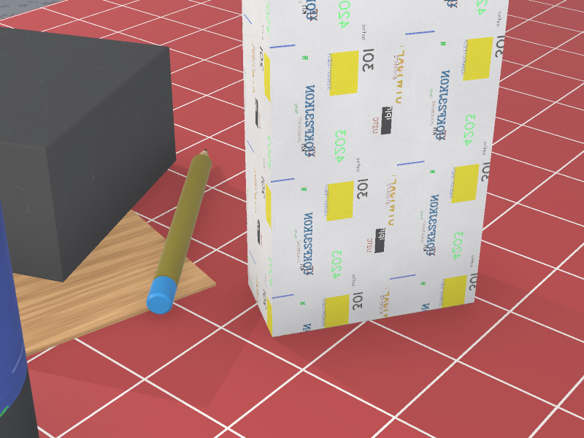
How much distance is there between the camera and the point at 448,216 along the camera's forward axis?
15.48 inches

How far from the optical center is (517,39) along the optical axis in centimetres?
70.0

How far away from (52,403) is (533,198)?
0.261 m

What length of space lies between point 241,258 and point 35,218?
93 mm

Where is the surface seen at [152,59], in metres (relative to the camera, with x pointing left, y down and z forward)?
(0.068, -0.077, 0.482)

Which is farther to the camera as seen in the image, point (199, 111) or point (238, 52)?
point (238, 52)

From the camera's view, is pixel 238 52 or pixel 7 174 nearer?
pixel 7 174

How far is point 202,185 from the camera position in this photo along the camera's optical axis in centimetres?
49.0

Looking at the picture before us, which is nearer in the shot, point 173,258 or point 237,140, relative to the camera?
point 173,258

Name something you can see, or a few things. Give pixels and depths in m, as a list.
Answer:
- pen (179, 236): 0.443 m

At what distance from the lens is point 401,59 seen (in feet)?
1.159

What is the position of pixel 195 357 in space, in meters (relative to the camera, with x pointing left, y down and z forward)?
(0.038, 0.054, 0.388)

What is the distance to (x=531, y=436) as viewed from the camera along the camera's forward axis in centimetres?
34.9

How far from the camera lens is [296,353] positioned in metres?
0.390

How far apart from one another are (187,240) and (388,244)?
10.1 cm

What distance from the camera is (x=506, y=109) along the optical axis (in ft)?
1.950

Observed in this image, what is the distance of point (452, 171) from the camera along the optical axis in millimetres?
383

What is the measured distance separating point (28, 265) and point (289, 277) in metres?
0.121
